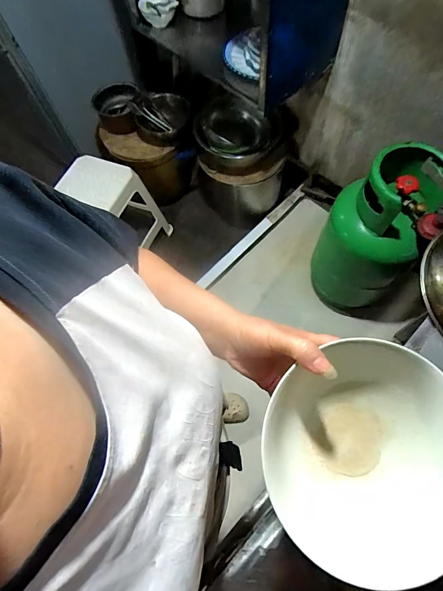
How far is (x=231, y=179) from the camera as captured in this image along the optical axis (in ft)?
4.468

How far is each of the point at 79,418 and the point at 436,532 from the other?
286mm

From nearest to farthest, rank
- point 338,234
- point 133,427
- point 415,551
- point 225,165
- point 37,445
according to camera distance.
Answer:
point 37,445 → point 133,427 → point 415,551 → point 338,234 → point 225,165

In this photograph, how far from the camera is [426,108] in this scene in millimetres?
1030

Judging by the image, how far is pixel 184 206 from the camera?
5.824 ft

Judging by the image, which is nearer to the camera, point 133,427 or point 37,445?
point 37,445

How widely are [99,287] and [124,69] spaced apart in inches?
58.97

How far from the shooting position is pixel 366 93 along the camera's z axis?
1.123m

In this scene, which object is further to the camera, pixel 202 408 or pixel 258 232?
pixel 258 232

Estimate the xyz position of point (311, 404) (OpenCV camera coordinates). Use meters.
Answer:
(0.086, 0.103, 0.315)

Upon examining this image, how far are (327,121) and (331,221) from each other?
1.465ft

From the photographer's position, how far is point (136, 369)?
0.234m

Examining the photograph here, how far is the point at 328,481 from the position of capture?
30.3cm

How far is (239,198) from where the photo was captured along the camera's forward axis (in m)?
1.608

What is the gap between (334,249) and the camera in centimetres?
120.4

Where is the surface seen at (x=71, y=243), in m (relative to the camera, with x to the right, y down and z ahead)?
(-0.104, -0.036, 0.229)

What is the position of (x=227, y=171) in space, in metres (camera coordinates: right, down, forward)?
(0.028, -0.525, 1.389)

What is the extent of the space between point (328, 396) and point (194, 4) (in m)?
1.425

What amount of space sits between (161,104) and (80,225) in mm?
1387

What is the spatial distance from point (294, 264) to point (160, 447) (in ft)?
4.859

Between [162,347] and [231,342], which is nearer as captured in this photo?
[162,347]

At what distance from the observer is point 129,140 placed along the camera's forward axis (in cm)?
144.5

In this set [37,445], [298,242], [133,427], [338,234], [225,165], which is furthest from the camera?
[298,242]
